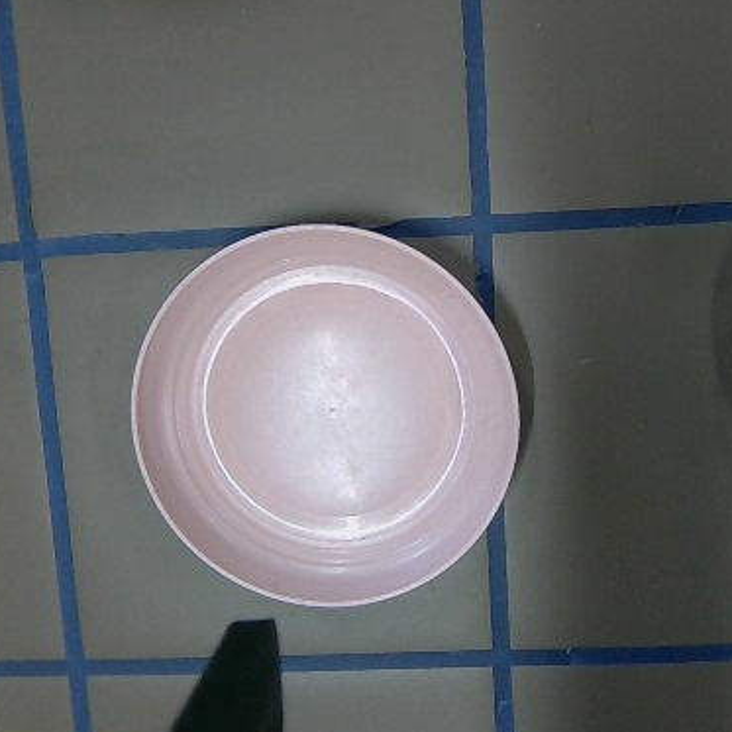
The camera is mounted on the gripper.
end effector tip to the pink plate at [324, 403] distance	34.6 cm
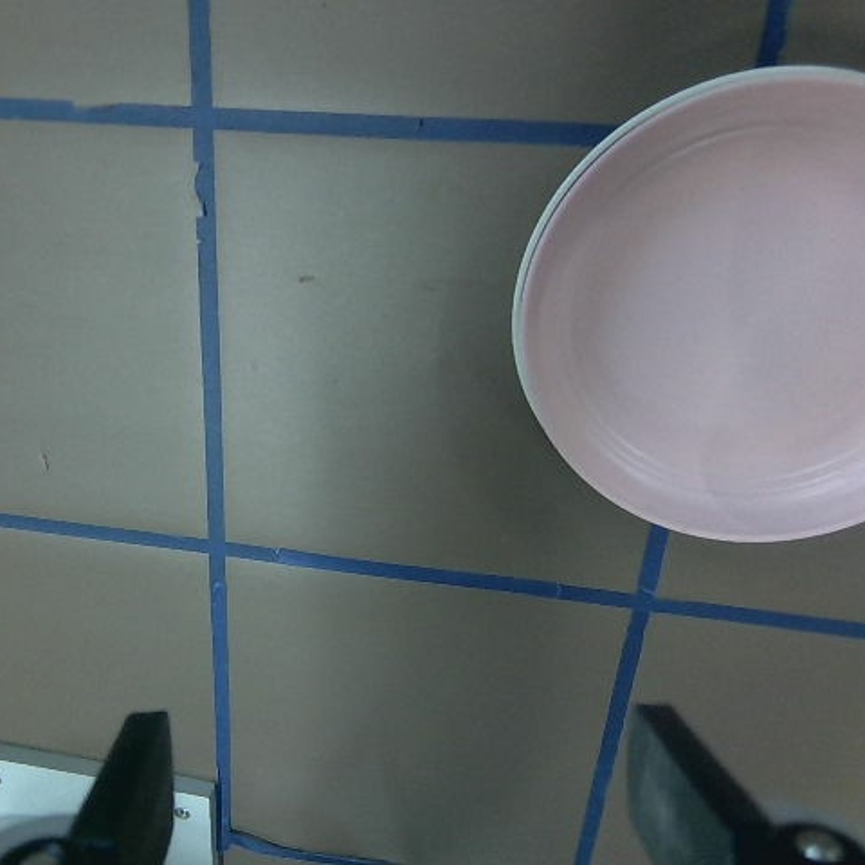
end effector tip to the pink plate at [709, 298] distance	29.5 cm
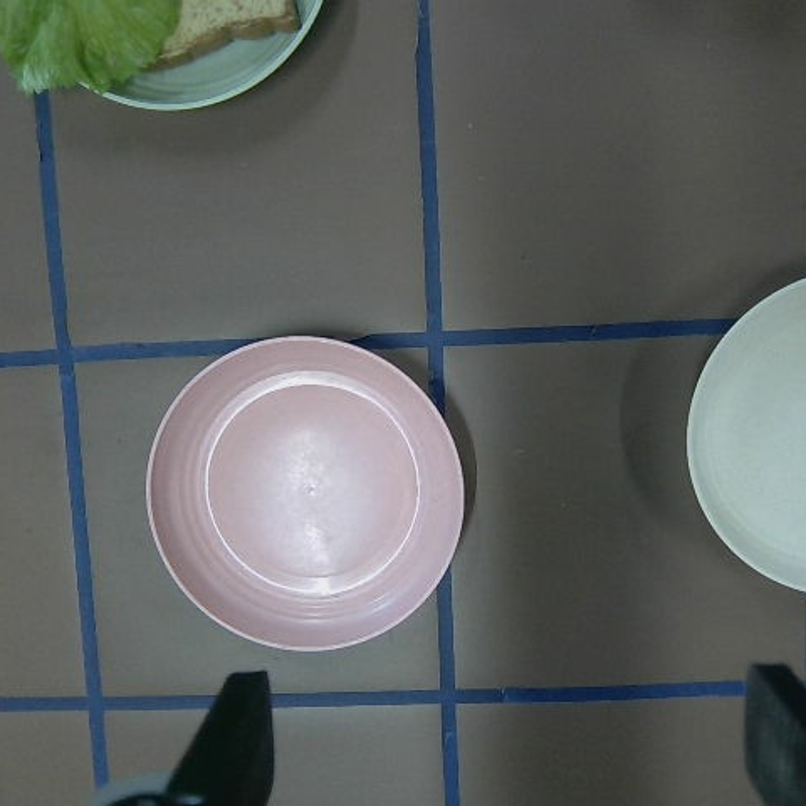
end effector tip to the pink plate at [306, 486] distance	36.8 cm
